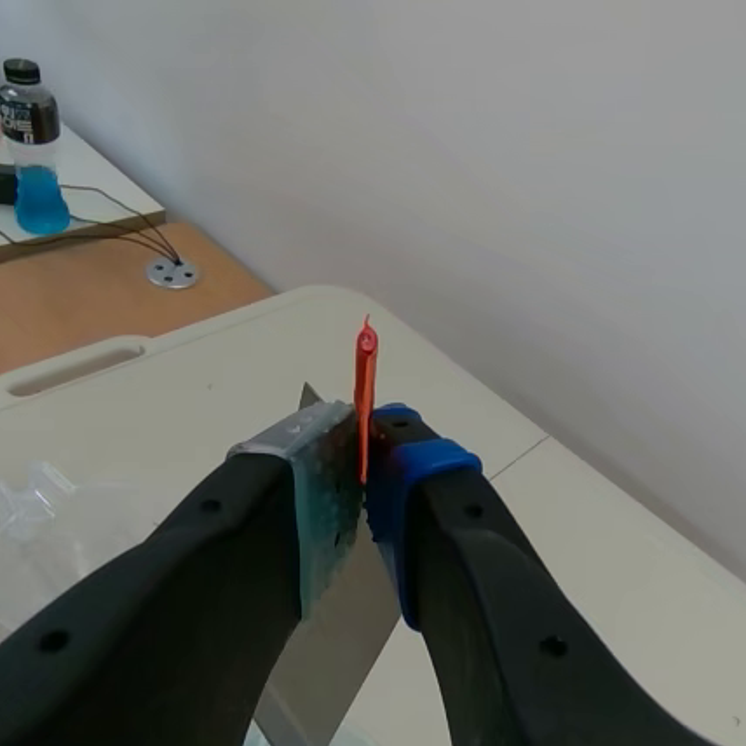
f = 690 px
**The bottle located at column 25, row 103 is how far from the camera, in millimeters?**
837 mm.

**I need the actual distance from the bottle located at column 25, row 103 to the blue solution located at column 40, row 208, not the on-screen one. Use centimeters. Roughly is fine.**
16 cm.

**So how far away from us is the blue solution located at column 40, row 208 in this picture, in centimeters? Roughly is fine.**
95 cm.

